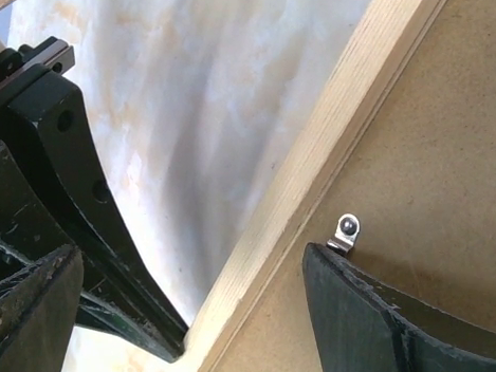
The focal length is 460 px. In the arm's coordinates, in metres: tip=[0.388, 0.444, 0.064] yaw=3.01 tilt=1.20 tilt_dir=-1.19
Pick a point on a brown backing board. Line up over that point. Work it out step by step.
Brown backing board: at (493, 181)
Where the gripper would land: (252, 250)
Error right in the image ≈ 0.076 m
Error up in the image ≈ 0.020 m
Image right, in the arm's axes = (cos(yaw), sin(yaw)) = (cos(3.01), sin(3.01)) = (-0.991, 0.131)
Image up, in the arm's axes = (-sin(yaw), cos(yaw)) = (-0.131, -0.991)
Move = error right × image right + error up × image up = 0.076 × (-0.991, 0.131) + 0.020 × (-0.131, -0.991) = (-0.078, -0.010) m
Goal = tip + move = (0.388, 0.444) + (-0.078, -0.010) = (0.310, 0.434) m
Length of the move = √((-0.078)² + (-0.010)²) = 0.079 m
Lined up to begin with (within 0.02 m)? 0.079 ≥ 0.02, so no
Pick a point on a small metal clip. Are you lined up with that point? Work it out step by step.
Small metal clip: at (344, 240)
Where the gripper would land: (252, 250)
Error right in the image ≈ 0.034 m
Error up in the image ≈ 0.004 m
Image right, in the arm's axes = (cos(yaw), sin(yaw)) = (cos(3.01), sin(3.01)) = (-0.991, 0.131)
Image up, in the arm's axes = (-sin(yaw), cos(yaw)) = (-0.131, -0.991)
Move = error right × image right + error up × image up = 0.034 × (-0.991, 0.131) + 0.004 × (-0.131, -0.991) = (-0.034, 0.000) m
Goal = tip + move = (0.388, 0.444) + (-0.034, 0.000) = (0.354, 0.444) m
Length of the move = √((-0.034)² + 0.000²) = 0.034 m
Lined up (within 0.02 m)? 0.034 ≥ 0.02, so no
